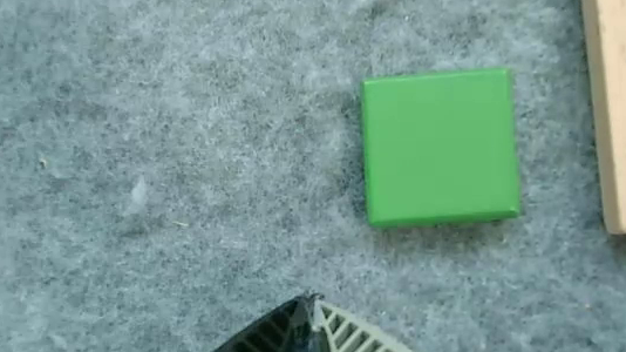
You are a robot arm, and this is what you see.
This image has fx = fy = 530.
the green square at (441, 146) broader than 3 inches
Yes or no?
no

what is distance of the green square at (441, 146) to the camera
In inches, please. Answer in a sentence.
Along the camera's viewing axis, the green square at (441, 146) is 5 inches out.

